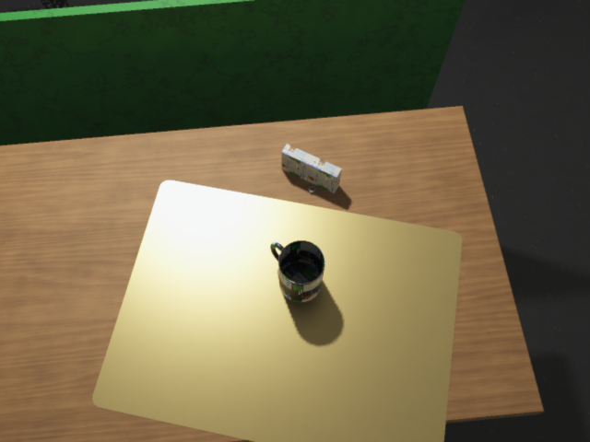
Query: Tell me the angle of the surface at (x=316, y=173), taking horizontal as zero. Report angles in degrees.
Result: 89
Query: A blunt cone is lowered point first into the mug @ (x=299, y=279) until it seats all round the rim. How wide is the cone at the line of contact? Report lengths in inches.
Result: 3.0
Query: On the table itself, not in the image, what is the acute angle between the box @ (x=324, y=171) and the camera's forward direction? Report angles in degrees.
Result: 64
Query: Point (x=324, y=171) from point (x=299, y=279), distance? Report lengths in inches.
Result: 8.1
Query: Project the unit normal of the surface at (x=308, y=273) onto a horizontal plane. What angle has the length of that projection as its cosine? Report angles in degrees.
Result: 90
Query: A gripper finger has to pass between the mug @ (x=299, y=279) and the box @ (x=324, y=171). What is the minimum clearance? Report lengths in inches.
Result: 6.1
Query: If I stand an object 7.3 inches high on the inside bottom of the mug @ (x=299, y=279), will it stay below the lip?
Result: No
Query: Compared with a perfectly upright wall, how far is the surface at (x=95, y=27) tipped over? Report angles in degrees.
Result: 0
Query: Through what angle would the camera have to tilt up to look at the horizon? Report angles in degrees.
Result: 65
